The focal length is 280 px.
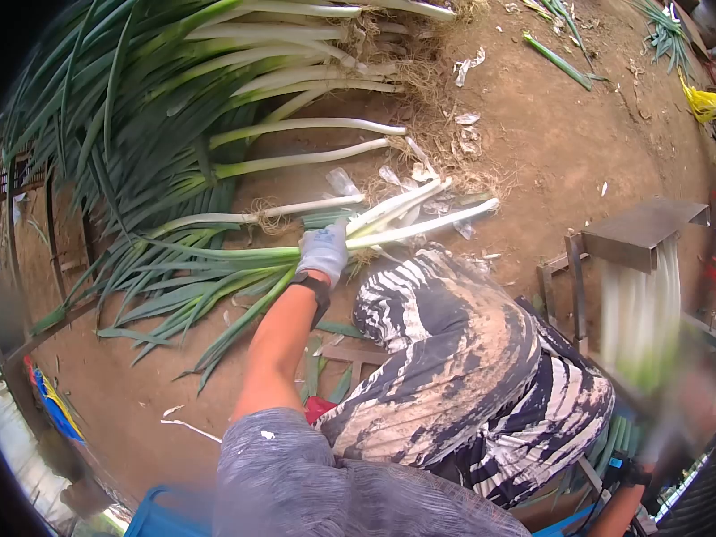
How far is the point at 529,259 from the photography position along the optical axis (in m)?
0.556

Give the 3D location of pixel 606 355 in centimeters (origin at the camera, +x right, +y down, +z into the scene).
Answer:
(48.5, 17.0, 35.7)

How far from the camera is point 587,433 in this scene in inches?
7.18

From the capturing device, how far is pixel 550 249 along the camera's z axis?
54.4cm

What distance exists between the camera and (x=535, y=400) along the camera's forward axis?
0.262 meters

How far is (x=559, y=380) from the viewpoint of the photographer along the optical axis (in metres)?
0.254

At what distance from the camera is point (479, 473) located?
26.1 centimetres

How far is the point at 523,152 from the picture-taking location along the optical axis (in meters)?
0.511

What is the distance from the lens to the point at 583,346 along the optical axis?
0.395 metres

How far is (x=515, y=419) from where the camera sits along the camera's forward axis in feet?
0.878
